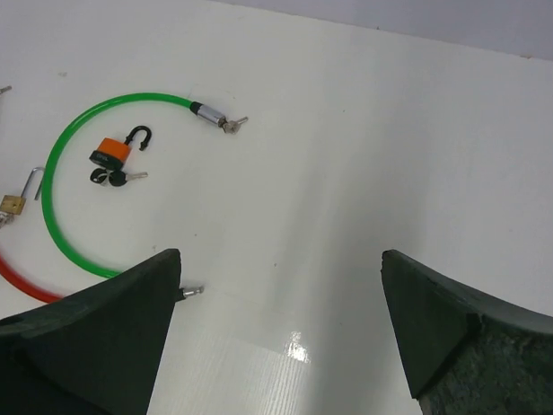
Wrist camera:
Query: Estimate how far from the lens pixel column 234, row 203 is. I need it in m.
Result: 0.498 metres
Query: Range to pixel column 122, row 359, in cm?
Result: 9.6 centimetres
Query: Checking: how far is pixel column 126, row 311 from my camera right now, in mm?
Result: 99 millimetres
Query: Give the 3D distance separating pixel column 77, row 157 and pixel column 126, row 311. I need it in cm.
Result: 53.7 centimetres
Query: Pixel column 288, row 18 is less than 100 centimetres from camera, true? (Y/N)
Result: Y
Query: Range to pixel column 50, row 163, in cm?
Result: 54.9 centimetres
